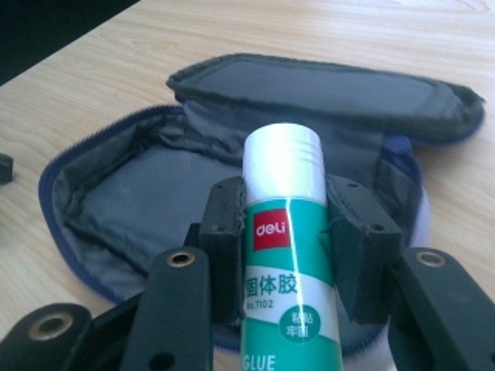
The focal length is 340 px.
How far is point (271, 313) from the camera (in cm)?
7.7
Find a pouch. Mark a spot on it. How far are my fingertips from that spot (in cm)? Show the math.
Where the fingertips would meet: pixel (282, 204), depth ≈ 11.2 cm
Pouch: pixel (126, 184), depth ≈ 23.7 cm
Ahead = object depth − fingertip depth = 23.7 − 11.2 = 12.5 cm
Right of the fingertips ≈ -10.1 cm
Down from the fingertips ≈ -0.7 cm
Straight-line distance = √(ahead² + right² + down²) = √(12.5² + (-10.1)² + (-0.7)²) = 16.1 cm
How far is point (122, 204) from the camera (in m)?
0.225
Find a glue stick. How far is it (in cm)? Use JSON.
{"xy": [290, 326], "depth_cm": 7.5}
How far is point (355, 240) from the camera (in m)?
0.077
